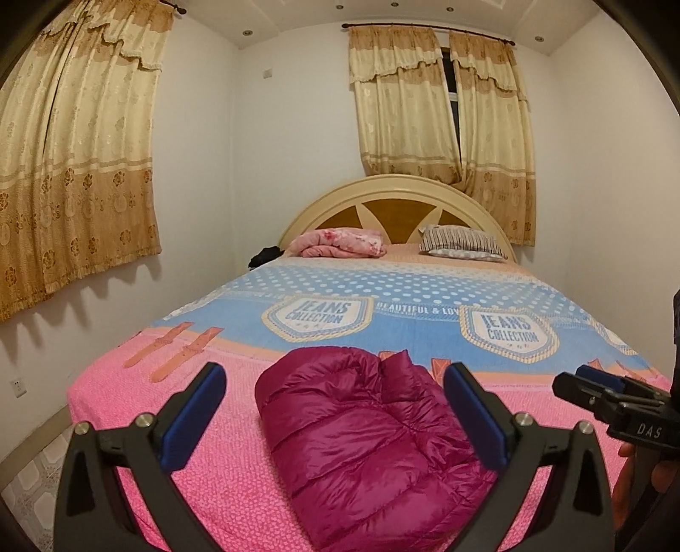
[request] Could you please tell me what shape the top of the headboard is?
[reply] The top of the headboard is a rounded arch.
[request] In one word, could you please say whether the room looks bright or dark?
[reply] Bright
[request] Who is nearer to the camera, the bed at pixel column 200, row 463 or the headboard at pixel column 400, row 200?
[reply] The closer one is the bed.
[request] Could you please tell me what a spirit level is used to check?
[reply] Whether a surface is level
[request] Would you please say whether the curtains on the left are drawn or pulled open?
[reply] The curtains on the left are drawn closed.
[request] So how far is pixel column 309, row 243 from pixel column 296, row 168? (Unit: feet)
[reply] Approximately 3.0 ft.
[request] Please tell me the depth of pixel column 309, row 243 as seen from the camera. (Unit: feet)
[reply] I'd estimate 5.1 ft.
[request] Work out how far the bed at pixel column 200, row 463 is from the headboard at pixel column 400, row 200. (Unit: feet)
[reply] My estimate is 6.5 ft.
